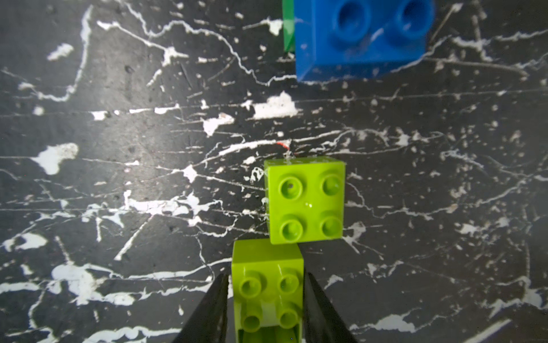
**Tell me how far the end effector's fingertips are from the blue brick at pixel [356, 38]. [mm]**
97mm

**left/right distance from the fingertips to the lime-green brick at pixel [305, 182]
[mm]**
right 15mm

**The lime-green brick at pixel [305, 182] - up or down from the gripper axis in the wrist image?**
up

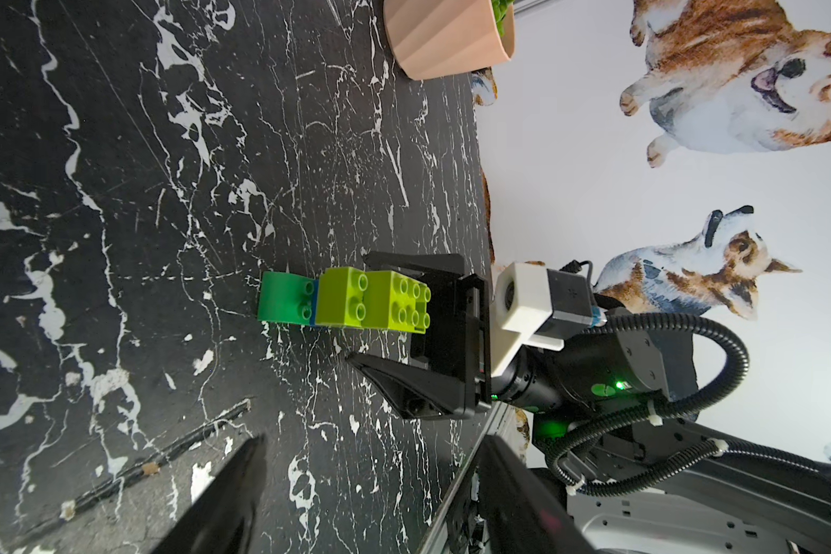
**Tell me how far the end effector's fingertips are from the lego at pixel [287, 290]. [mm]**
162mm

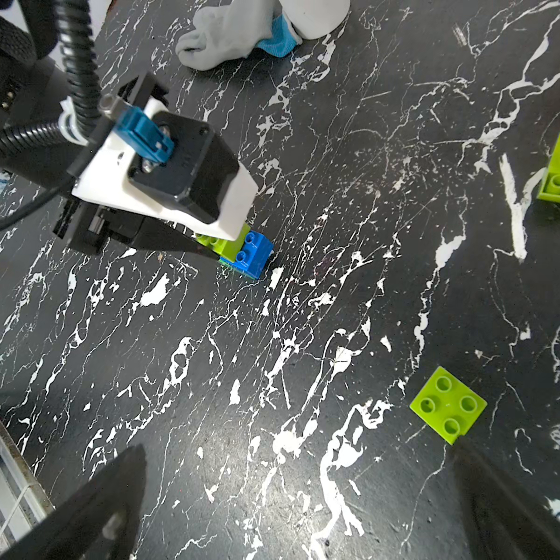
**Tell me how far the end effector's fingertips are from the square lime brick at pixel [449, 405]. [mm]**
131mm

